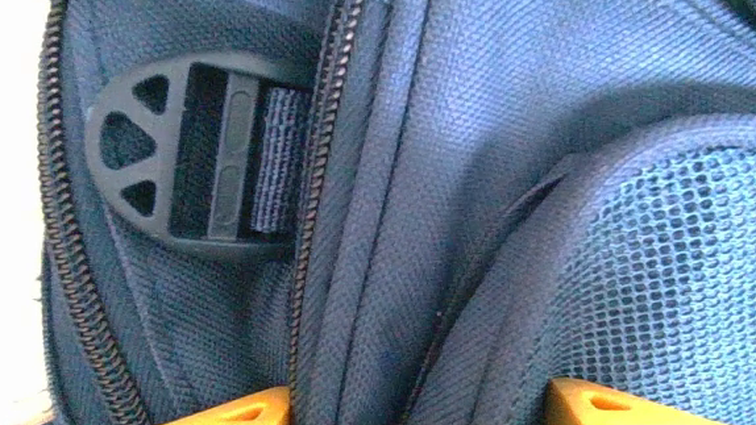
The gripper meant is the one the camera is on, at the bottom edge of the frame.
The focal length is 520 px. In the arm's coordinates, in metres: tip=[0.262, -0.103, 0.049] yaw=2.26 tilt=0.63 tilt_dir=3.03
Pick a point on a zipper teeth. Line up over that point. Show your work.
Zipper teeth: pixel (66, 244)
Spot straight below the gripper: (420, 404)
Offset right in the image ~ -0.057 m
Offset up in the image ~ 0.030 m
Image right, in the arm's axes = (cos(yaw), sin(yaw)) = (cos(2.26), sin(2.26)) = (-0.636, 0.772)
Image up, in the arm's axes = (-sin(yaw), cos(yaw)) = (-0.772, -0.636)
Move = offset right * image right + offset up * image up = -0.057 * (-0.636, 0.772) + 0.030 * (-0.772, -0.636) = (0.013, -0.063) m
New position = tip + move = (0.262, -0.103) + (0.013, -0.063) = (0.275, -0.166) m
Distance to move = sqrt(0.013**2 + (-0.063)**2) = 0.064 m
Already lined up (within 0.02 m)? 0.064 >= 0.02, so no
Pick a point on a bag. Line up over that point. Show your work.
Bag: pixel (405, 165)
Spot straight below the gripper: (420, 404)
Offset right in the image ~ -0.008 m
Offset up in the image ~ 0.043 m
Image right, in the arm's axes = (cos(yaw), sin(yaw)) = (cos(2.26), sin(2.26)) = (-0.636, 0.772)
Image up, in the arm's axes = (-sin(yaw), cos(yaw)) = (-0.772, -0.636)
Move = offset right * image right + offset up * image up = -0.008 * (-0.636, 0.772) + 0.043 * (-0.772, -0.636) = (-0.028, -0.034) m
New position = tip + move = (0.262, -0.103) + (-0.028, -0.034) = (0.234, -0.137) m
Distance to move = sqrt((-0.028)**2 + (-0.034)**2) = 0.044 m
Already lined up (within 0.02 m)? 0.044 >= 0.02, so no
